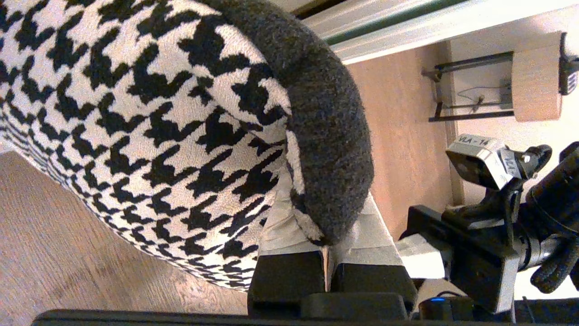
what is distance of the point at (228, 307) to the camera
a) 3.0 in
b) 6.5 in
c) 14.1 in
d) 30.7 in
d
